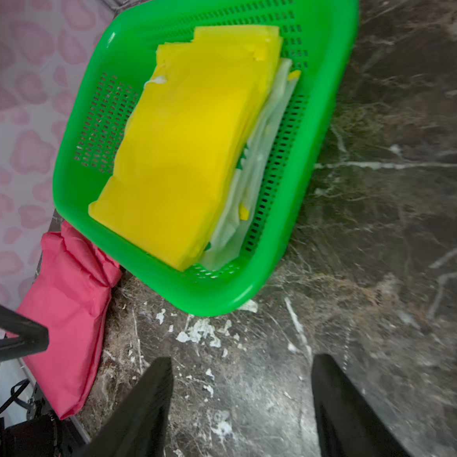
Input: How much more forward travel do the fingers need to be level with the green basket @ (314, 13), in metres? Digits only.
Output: 0.203
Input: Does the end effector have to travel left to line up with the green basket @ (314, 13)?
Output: No
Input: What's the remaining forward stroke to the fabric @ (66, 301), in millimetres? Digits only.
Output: 256
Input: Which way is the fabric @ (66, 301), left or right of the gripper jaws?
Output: left
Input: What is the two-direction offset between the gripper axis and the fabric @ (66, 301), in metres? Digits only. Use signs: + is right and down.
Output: [-0.273, 0.203]
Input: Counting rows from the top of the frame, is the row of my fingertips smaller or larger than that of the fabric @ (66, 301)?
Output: Larger
